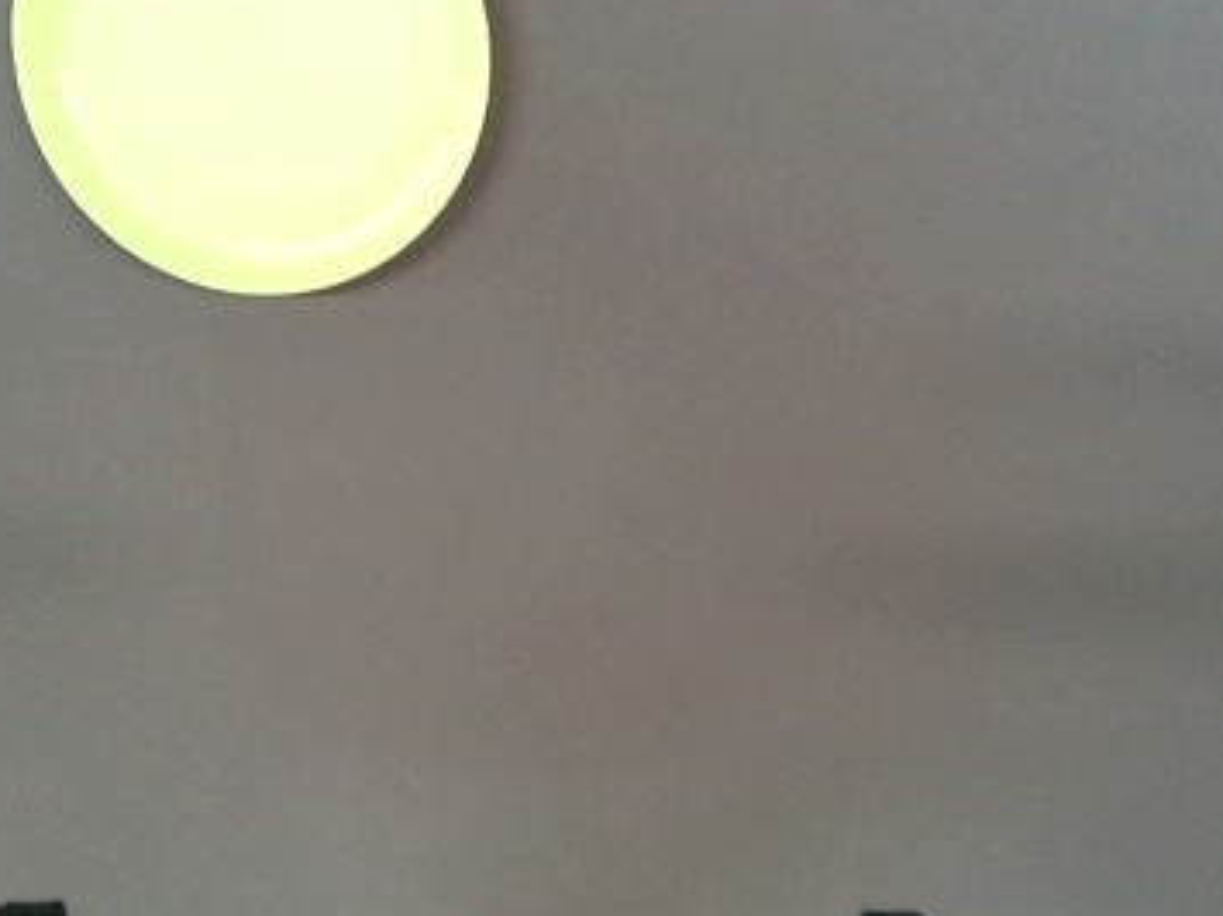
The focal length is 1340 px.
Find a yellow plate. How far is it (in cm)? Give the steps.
Location: (249, 43)
Endpoints: (12, 46), (490, 46)
Size in pixels = 490 - 12 = 478 px
Physical size ≈ 18.7 cm
Distance from the camera = focal length × physical size / size in pixels = 1340 × 18.7 / 478 = 52.4 cm
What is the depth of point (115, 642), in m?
0.61
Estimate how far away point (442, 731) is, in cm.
62.3
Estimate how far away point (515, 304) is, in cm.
55.9
